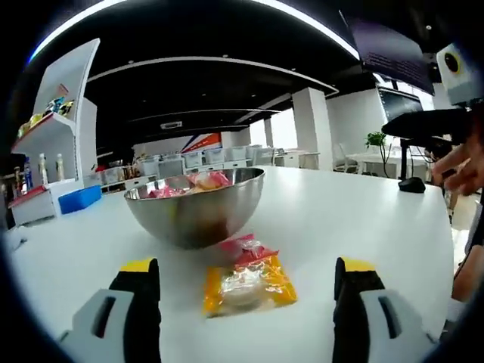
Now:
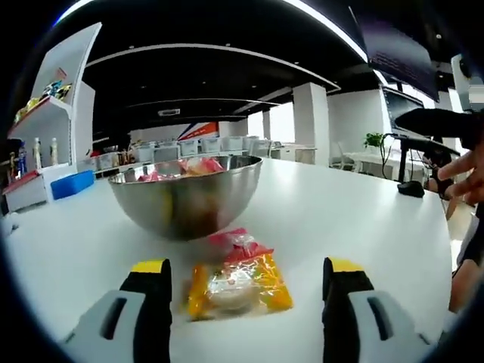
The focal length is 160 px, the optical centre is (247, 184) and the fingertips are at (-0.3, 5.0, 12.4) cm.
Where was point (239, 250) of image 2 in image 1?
[248, 254]
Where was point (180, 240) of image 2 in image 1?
[192, 248]
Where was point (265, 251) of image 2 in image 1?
[271, 253]
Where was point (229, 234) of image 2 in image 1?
[239, 240]
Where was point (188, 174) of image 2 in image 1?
[198, 188]
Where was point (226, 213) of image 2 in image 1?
[234, 222]
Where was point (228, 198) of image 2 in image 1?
[235, 209]
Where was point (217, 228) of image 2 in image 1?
[226, 236]
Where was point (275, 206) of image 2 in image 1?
[280, 211]
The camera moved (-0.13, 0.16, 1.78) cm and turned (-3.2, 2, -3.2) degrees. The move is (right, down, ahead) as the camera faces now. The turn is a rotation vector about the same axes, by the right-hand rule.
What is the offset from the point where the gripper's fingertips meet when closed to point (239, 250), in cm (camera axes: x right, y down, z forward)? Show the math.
Same point in image 1: (248, 254)
Lens distortion: small
Without the rotation = (248, 254) rotated by (3.2, -2, 3.2) degrees = (239, 243)
Disparity in y = 243 - 250 = -7 px, too small to triangulate
Estimated depth ~ 13.3 cm
Right of the camera ~ -0.7 cm
Down from the camera ~ 5.9 cm
Offset = (right, down, depth) - fingertips = (-0.7, 5.9, 13.3) - (-0.3, 5.0, 12.4) = (-0.4, 0.9, 0.9) cm
If I closed now, would that point be between the fingertips? maybe
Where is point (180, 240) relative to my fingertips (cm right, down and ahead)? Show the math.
Same point in image 1: (192, 248)
Lens distortion: too large to triangulate
Estimated depth ~ 15.5 cm
Right of the camera ~ -7.3 cm
Down from the camera ~ 6.1 cm
Offset = (right, down, depth) - fingertips = (-7.3, 6.1, 15.5) - (-0.3, 5.0, 12.4) = (-7.0, 1.1, 3.1) cm
If I closed now, would that point be between the fingertips? no
